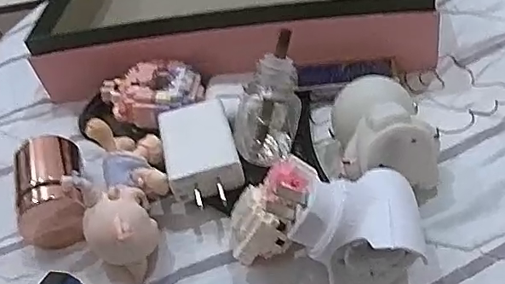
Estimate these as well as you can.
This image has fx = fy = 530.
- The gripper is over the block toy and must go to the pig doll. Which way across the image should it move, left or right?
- Left
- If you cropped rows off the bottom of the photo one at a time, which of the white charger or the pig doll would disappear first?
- The pig doll
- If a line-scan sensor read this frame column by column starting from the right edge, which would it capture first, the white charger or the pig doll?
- The white charger
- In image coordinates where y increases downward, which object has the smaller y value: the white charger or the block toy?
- The white charger
